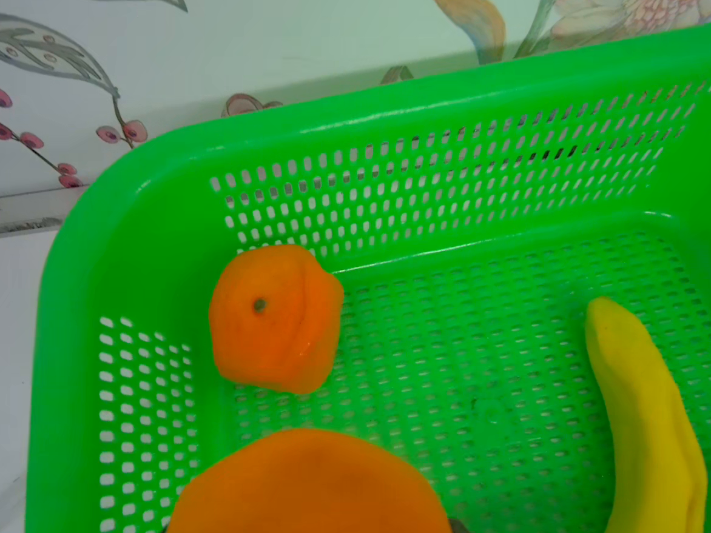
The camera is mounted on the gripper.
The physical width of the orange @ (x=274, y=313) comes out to six centimetres.
